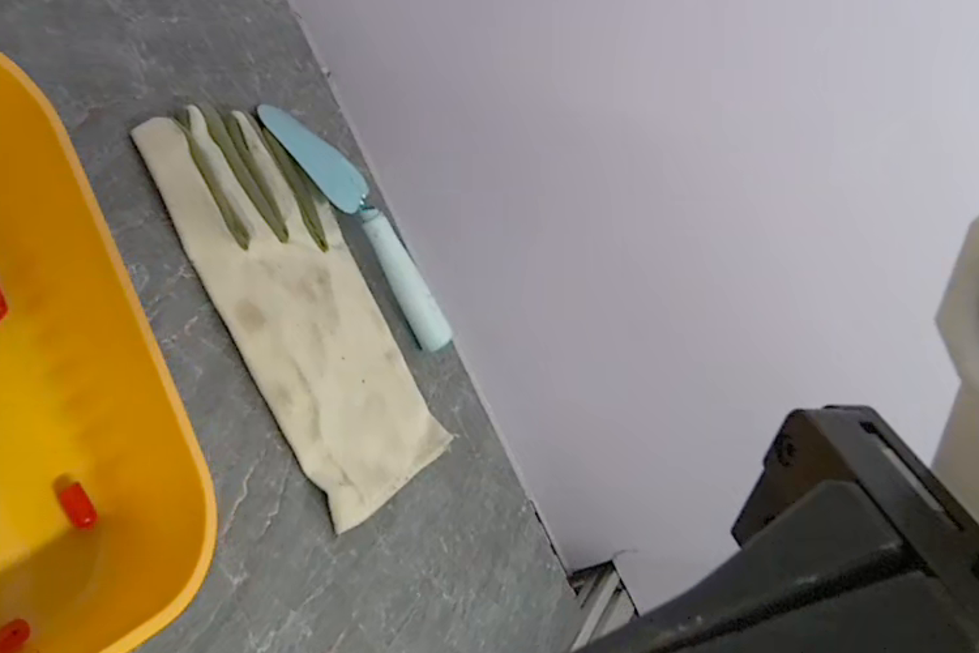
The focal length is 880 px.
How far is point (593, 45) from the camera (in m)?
0.633
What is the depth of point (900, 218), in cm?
59.5
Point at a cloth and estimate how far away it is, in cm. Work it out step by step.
Pixel: (289, 289)
Opposite edges: (194, 109), (398, 490)
Apparent span = √((398 − 194)² + (490 − 109)²) = 432 px
Real span ≈ 25.3 cm
Depth = focal length × real span ÷ apparent span = 880 × 25.3 ÷ 432 = 51.5 cm
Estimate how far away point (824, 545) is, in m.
0.167
